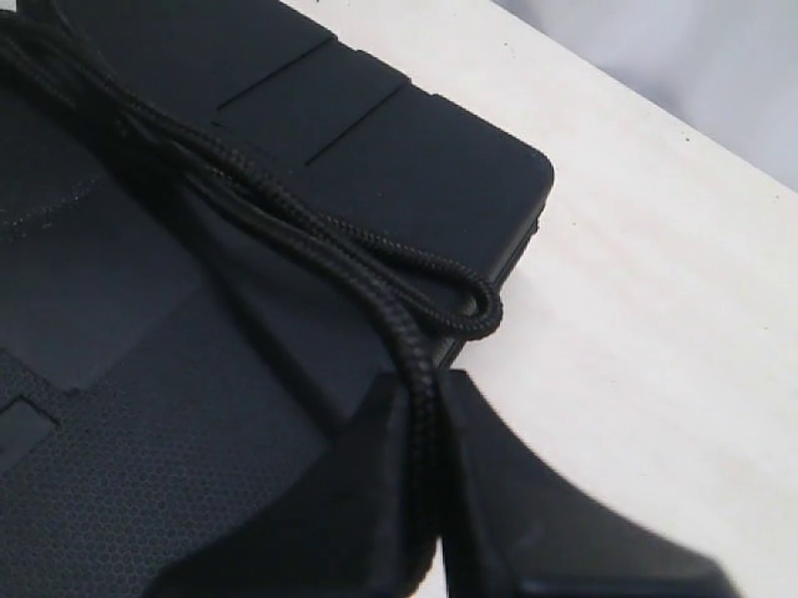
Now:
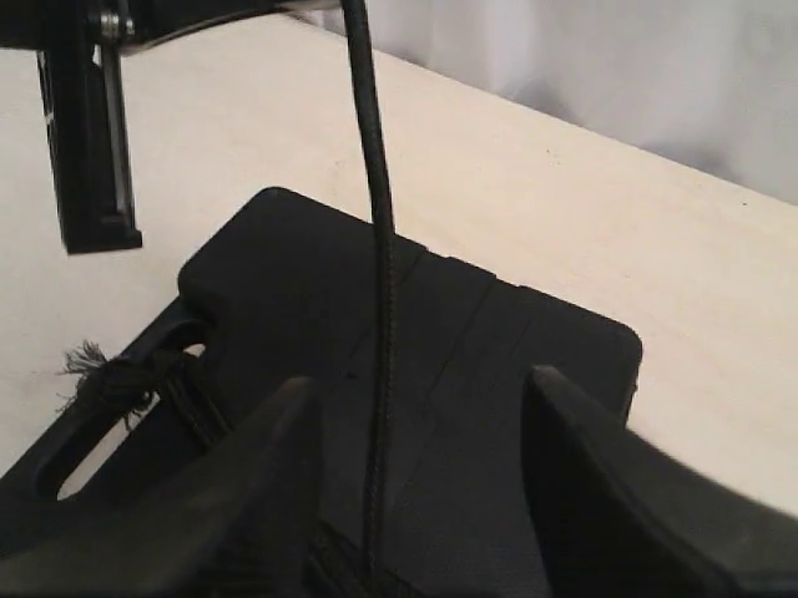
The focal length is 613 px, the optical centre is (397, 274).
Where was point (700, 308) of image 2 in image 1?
[621, 213]
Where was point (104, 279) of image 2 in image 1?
out of view
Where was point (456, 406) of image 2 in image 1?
[327, 180]
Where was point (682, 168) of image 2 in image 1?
[634, 94]
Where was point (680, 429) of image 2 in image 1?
[573, 311]
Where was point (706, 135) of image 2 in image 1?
[665, 63]
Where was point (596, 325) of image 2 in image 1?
[510, 149]
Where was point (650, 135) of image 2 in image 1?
[610, 55]
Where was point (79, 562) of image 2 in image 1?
on the gripper
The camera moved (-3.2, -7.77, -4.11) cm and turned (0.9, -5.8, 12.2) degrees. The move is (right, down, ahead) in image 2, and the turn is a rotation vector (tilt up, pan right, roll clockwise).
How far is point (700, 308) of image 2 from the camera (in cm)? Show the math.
Match in image 1: (621, 213)
Lens distortion: small
With the camera's turn undone = (621, 213) rotated by (-0.9, 5.8, -12.2) degrees = (675, 166)
Shift in y = 166 - 308 = -142 px
Pixels from centre = 166 - 274 = -108 px
Depth = (focal length · move down - pixels from centre · move ahead) / shift = (613 · (-7.77) - (-108) · (-4.11)) / (-142) = (-4763.01 - 443.88) / (-142) = -5206.89 / (-142) = 36.7 cm
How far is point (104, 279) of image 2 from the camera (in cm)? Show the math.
Match in image 1: out of view, so can't triangulate
Depth ≈ 36.8 cm
